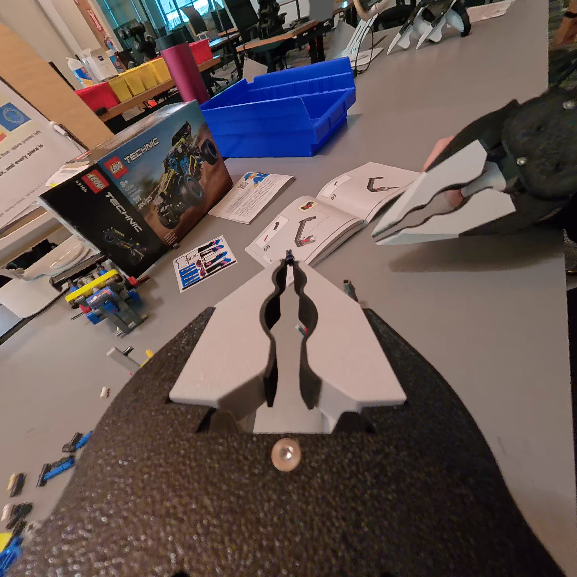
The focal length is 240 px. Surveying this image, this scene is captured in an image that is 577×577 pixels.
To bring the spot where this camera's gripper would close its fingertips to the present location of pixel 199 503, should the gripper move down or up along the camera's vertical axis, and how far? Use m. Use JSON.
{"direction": "down", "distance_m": 0.053}

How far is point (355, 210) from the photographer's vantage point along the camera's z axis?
329 millimetres

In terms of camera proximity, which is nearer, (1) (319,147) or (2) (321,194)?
(2) (321,194)

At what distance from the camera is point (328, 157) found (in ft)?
1.508

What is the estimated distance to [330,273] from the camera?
278 millimetres

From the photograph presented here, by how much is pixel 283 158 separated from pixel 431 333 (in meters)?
0.452

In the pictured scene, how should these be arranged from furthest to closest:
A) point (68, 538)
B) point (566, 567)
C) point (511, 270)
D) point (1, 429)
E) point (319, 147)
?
point (319, 147) → point (1, 429) → point (511, 270) → point (566, 567) → point (68, 538)

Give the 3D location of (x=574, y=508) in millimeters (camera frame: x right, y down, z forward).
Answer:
(154, 119, 131)

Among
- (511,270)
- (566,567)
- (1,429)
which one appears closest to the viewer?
(566,567)

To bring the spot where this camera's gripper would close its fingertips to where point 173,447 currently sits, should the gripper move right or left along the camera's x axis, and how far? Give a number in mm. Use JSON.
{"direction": "left", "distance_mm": 24}

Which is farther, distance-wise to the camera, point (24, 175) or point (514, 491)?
point (24, 175)

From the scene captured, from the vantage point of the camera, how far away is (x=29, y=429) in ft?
0.796

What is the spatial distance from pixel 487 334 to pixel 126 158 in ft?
1.412

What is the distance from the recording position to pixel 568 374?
0.167 meters

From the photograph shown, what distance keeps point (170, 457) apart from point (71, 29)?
8356 mm

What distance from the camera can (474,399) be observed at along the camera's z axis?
17.1cm

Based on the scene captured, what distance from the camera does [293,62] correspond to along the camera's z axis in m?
4.332

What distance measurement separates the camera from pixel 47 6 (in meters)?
4.588

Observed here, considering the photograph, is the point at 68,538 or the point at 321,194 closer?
the point at 68,538

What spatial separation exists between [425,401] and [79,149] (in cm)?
49.8

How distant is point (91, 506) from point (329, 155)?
1.713 ft

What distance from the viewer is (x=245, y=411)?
7.0 centimetres

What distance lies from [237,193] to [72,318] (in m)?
0.311

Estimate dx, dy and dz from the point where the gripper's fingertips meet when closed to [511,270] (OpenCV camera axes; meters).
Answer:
(0.208, -0.003, 0.073)

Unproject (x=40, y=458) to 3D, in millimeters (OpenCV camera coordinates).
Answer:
(-227, 155, 221)

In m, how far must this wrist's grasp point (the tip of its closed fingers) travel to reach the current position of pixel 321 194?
0.257

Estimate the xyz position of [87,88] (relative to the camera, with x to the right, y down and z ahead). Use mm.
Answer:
(-1077, -1070, 1298)
